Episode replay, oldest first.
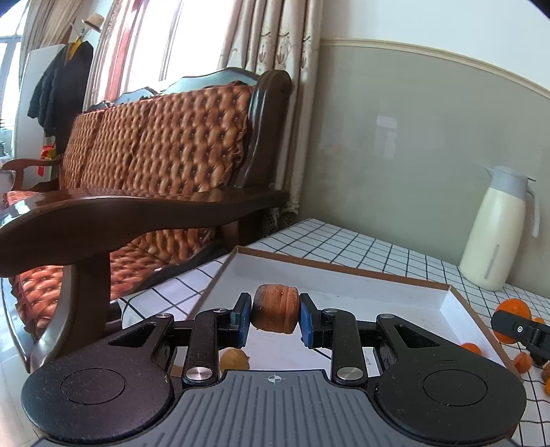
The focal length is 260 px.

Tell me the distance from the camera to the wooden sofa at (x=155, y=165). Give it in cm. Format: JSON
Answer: {"answer_cm": 72.7}
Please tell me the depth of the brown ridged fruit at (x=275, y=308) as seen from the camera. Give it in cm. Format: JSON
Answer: {"answer_cm": 12.8}
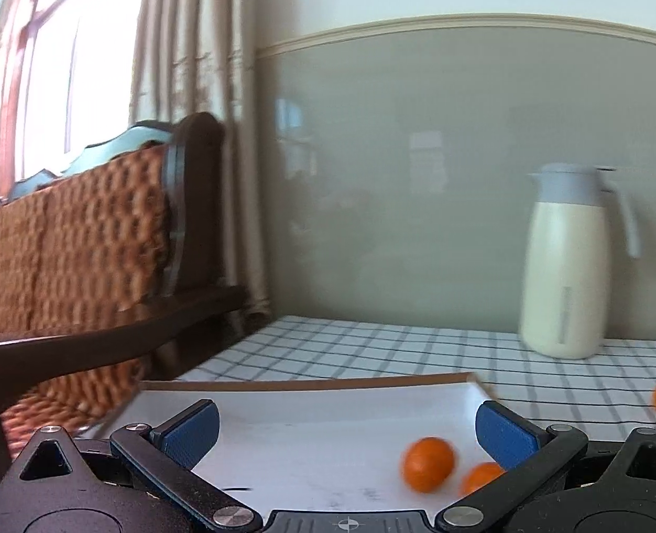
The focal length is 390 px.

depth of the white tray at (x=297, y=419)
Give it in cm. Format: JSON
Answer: {"answer_cm": 35.3}
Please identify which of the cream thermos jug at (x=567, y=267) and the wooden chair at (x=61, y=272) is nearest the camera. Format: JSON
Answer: {"answer": "cream thermos jug"}
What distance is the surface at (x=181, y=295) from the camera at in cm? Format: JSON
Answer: {"answer_cm": 62.8}
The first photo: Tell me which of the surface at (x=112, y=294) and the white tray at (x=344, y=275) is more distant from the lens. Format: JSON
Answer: {"answer": "surface at (x=112, y=294)"}
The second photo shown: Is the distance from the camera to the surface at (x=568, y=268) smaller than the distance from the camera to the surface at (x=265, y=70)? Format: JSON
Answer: {"answer": true}
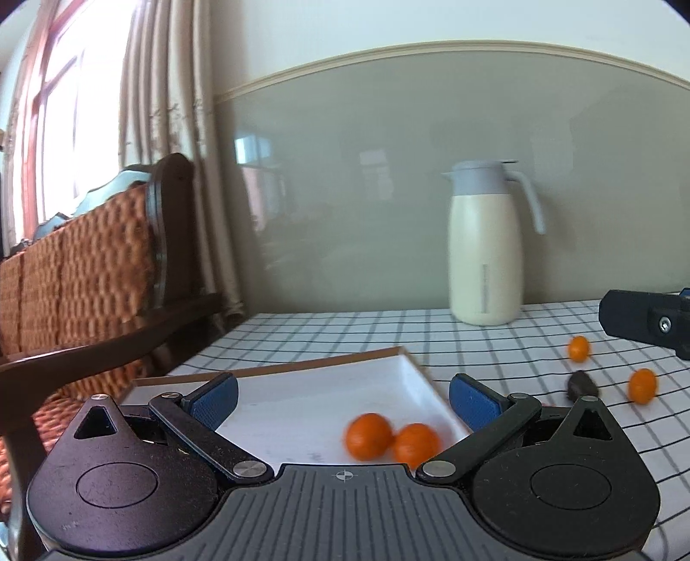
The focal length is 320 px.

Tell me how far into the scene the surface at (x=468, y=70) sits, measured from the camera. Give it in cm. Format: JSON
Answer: {"answer_cm": 51.6}
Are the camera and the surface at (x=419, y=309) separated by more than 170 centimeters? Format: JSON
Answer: {"answer": false}
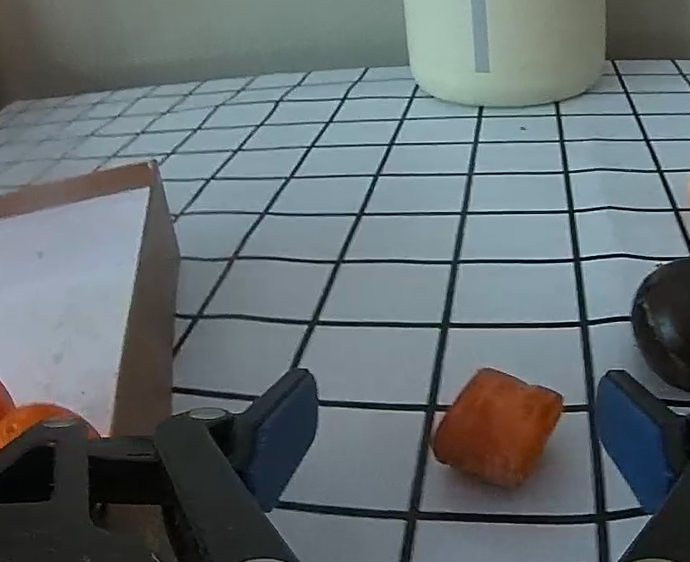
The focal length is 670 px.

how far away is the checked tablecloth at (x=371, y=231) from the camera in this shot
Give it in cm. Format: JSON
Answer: {"answer_cm": 29.2}
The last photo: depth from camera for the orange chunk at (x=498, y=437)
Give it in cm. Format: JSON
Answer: {"answer_cm": 15.5}
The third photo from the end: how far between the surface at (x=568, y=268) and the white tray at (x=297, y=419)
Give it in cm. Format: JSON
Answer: {"answer_cm": 39.5}
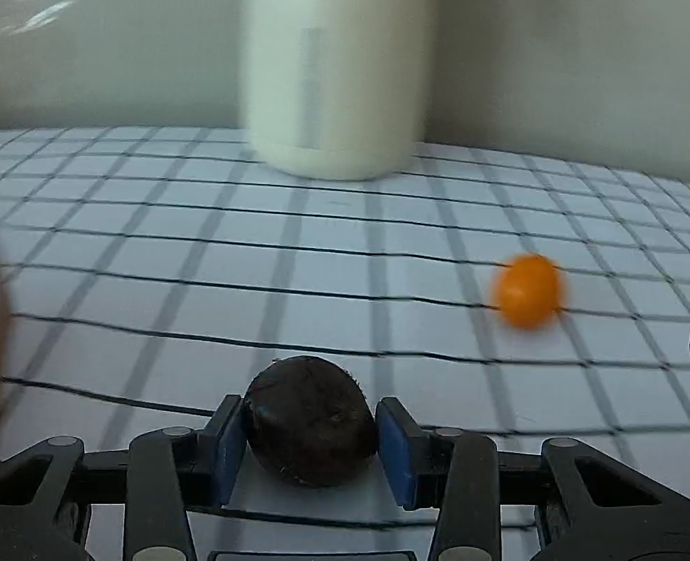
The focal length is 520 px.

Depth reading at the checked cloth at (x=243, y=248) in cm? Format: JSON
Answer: {"answer_cm": 27.5}
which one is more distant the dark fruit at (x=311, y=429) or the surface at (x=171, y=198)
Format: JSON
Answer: {"answer": "surface at (x=171, y=198)"}
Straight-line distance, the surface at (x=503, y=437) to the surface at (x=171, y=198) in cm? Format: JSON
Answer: {"answer_cm": 24.6}
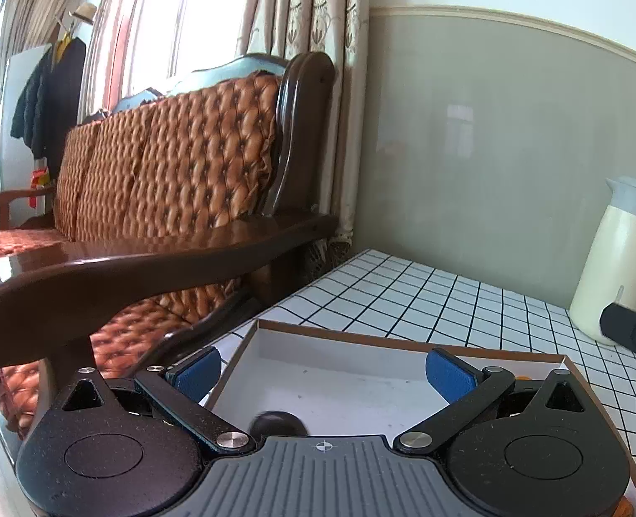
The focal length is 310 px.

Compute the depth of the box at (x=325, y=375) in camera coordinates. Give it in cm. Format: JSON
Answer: {"answer_cm": 28.0}
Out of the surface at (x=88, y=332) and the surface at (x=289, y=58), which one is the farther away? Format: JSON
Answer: {"answer": "surface at (x=289, y=58)"}
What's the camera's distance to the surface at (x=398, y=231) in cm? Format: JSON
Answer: {"answer_cm": 65.1}
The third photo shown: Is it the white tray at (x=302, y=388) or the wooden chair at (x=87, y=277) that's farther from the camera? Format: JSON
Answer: {"answer": "wooden chair"}
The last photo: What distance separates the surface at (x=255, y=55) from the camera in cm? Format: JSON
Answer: {"answer_cm": 61.0}
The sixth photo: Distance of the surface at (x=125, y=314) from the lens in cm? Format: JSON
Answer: {"answer_cm": 60.0}
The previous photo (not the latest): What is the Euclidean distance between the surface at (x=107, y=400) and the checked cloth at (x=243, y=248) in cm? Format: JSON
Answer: {"answer_cm": 12.1}
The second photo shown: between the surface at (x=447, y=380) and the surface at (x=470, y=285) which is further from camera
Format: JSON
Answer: {"answer": "surface at (x=470, y=285)"}
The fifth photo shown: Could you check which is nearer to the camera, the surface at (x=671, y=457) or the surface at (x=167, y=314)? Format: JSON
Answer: {"answer": "surface at (x=671, y=457)"}
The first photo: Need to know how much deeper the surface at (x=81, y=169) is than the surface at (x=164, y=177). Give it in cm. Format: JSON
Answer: {"answer_cm": 36.5}
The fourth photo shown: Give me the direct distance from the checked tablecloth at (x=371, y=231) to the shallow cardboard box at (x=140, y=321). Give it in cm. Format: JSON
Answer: {"answer_cm": 12.9}
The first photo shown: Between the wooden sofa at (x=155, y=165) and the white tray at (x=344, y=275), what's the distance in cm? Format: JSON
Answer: {"answer_cm": 67.1}
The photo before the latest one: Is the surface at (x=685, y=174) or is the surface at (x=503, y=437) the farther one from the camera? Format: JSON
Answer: {"answer": "surface at (x=685, y=174)"}
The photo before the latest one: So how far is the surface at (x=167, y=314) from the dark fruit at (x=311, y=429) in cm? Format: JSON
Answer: {"answer_cm": 11.8}
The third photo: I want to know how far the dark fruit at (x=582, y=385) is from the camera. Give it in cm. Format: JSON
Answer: {"answer_cm": 25.0}
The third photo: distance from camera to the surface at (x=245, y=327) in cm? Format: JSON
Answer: {"answer_cm": 64.4}
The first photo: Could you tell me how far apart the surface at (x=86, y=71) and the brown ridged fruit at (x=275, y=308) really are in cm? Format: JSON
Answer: {"answer_cm": 224.0}
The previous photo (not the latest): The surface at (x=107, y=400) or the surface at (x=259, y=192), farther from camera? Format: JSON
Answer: {"answer": "surface at (x=259, y=192)"}
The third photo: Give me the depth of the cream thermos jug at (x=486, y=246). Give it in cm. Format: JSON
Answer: {"answer_cm": 47.4}
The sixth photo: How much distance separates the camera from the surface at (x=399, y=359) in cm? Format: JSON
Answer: {"answer_cm": 27.3}
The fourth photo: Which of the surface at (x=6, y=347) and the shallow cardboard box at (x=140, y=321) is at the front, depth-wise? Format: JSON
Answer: {"answer": "shallow cardboard box at (x=140, y=321)"}
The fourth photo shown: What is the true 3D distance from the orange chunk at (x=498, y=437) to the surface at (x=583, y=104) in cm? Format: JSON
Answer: {"answer_cm": 29.3}
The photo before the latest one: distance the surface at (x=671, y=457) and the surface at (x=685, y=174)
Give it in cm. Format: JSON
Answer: {"answer_cm": 43.9}
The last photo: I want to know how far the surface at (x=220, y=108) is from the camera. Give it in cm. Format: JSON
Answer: {"answer_cm": 59.0}
